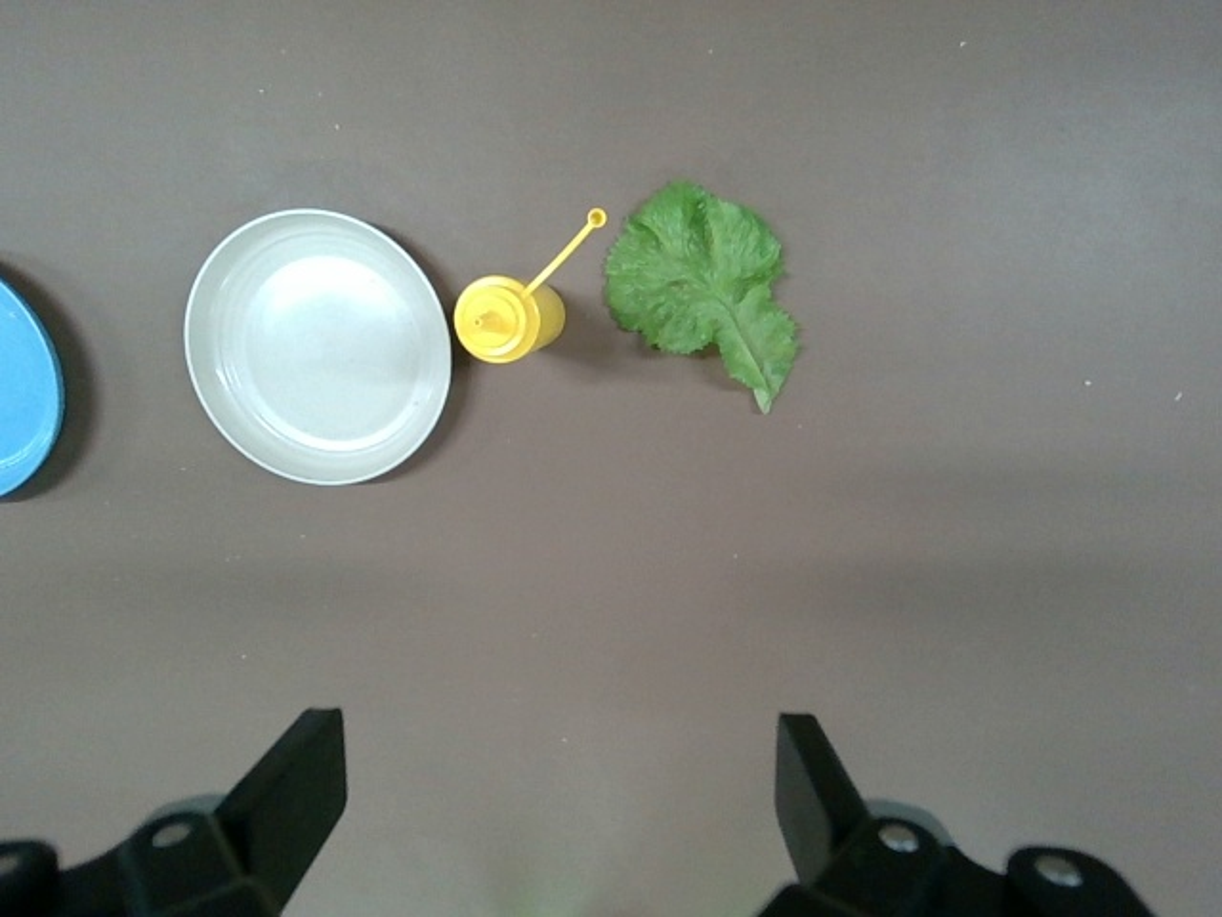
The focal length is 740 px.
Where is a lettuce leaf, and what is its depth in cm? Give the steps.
Location: (694, 262)
Opposite edges: (622, 231), (798, 335)
Span in pixels = sqrt((798 - 622)^2 + (335 - 231)^2) = 204 px
Physical span: about 14.4 cm
Depth = focal length * physical span / span in pixels = 740 * 14.4 / 204 = 52.2 cm
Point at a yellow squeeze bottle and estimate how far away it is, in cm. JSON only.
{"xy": [506, 316], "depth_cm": 39.3}
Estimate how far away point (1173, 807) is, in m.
0.59
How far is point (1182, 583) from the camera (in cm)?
55.1
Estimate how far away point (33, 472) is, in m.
0.57
